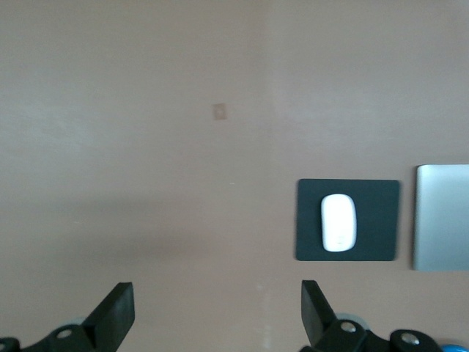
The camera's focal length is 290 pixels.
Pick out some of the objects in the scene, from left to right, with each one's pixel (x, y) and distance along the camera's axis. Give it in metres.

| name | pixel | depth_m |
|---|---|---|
| white computer mouse | [338, 210] | 0.536 |
| black mouse pad | [376, 202] | 0.545 |
| silver laptop | [442, 219] | 0.546 |

